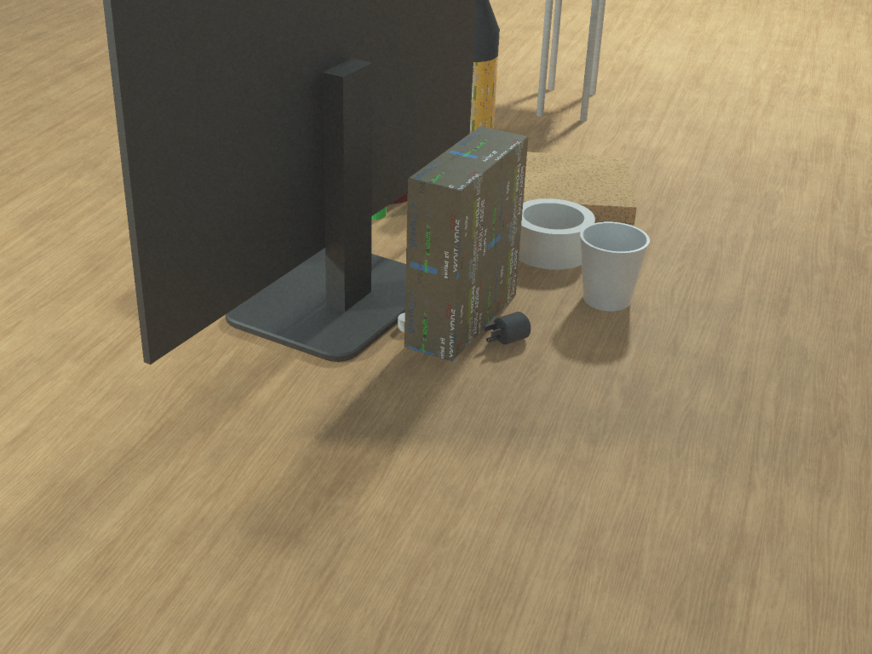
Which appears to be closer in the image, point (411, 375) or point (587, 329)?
point (411, 375)

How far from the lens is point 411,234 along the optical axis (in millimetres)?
1181

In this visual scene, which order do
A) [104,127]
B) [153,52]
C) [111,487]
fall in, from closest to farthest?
[153,52]
[111,487]
[104,127]

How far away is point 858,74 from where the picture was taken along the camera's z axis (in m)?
2.107

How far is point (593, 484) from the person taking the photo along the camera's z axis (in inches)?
41.77

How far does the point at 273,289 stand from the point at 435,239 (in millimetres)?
250

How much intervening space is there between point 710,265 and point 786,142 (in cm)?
46.7

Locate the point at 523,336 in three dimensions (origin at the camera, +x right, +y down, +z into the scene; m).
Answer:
(0.095, 0.011, 1.262)

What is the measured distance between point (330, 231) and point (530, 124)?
2.216 feet

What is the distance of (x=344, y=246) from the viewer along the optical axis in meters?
1.252

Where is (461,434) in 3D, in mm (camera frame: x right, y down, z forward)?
(25, 104, 1120)

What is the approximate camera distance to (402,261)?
1.425 meters

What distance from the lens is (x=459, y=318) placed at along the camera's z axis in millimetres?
1217

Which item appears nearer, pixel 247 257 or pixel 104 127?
pixel 247 257

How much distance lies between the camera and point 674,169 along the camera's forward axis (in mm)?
1701

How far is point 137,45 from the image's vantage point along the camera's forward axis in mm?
928

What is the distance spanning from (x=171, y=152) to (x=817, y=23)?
177.5 cm
